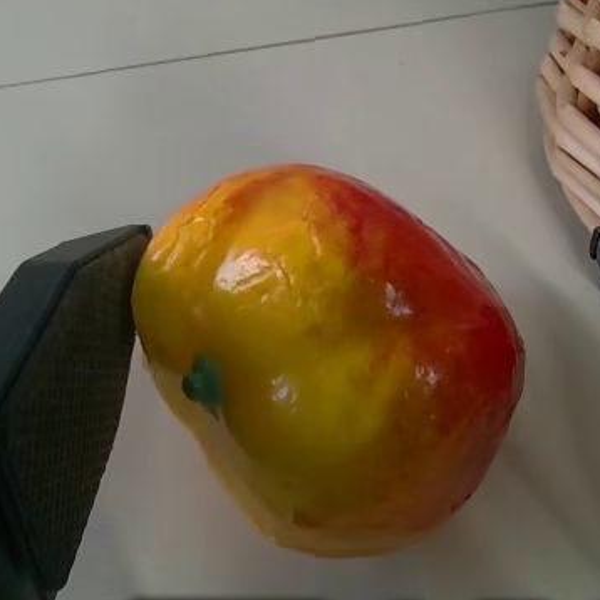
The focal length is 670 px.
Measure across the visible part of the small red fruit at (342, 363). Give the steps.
Physical size ≈ 5.3 cm
Edge pixels: (218, 185), (449, 518)
Size in the image = sqrt((449 - 218)^2 + (518 - 185)^2) = 405 px
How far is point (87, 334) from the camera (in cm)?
8.1
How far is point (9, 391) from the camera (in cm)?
6.2
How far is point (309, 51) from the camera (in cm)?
20.3
